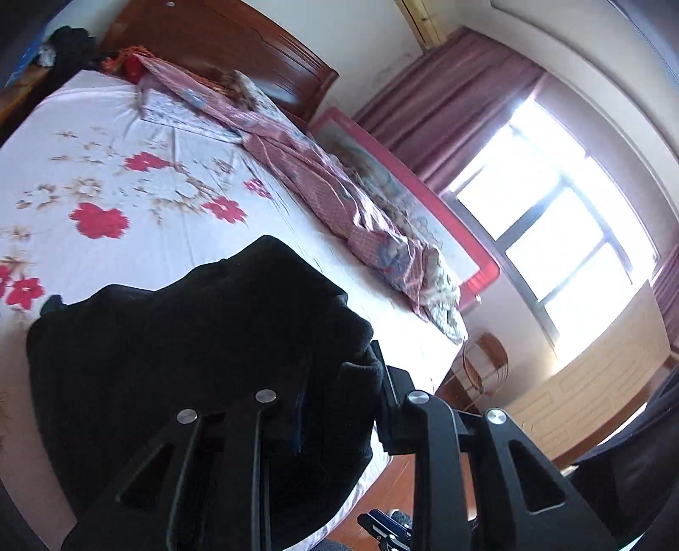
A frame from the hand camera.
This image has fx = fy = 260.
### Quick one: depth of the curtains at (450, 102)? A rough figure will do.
Approximately 1.73m

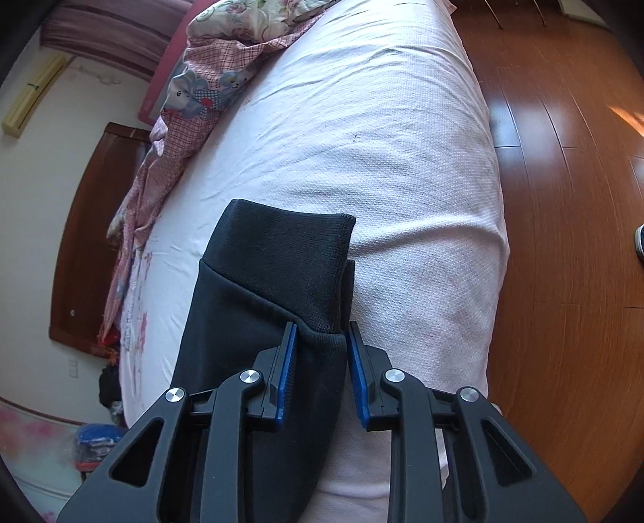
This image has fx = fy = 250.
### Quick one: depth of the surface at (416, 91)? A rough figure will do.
Approximately 0.13m

